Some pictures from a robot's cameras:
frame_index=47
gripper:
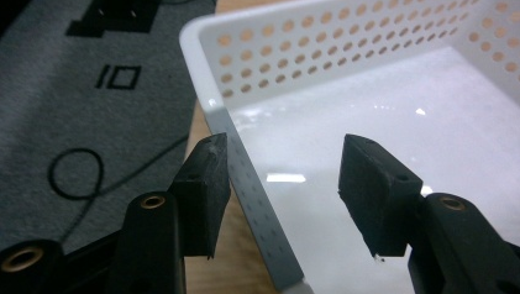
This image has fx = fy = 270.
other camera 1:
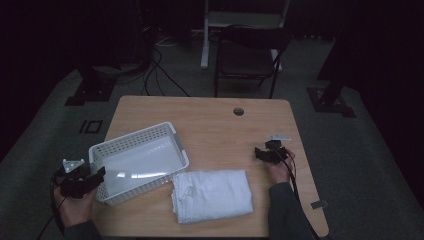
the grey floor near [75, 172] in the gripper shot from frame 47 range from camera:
33.0 inches
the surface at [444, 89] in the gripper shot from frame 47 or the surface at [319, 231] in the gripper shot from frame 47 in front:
the surface at [319, 231] in the gripper shot from frame 47
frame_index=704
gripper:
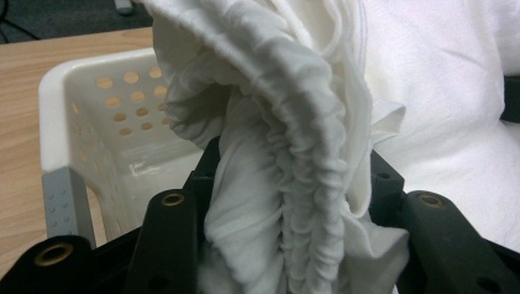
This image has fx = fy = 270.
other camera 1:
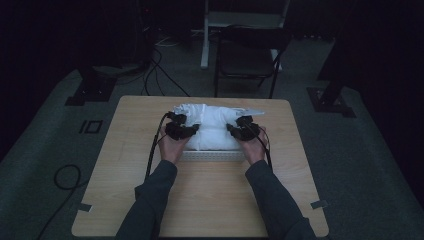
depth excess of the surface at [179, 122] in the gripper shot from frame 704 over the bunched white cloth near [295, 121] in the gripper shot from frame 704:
1.4 inches
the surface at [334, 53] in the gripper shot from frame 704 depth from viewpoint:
2.6 inches
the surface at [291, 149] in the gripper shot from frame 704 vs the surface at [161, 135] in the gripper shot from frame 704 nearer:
the surface at [291, 149] in the gripper shot from frame 704
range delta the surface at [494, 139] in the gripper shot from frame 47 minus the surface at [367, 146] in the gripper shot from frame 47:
5.3 inches
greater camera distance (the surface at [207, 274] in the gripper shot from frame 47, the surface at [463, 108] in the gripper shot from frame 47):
the surface at [463, 108] in the gripper shot from frame 47
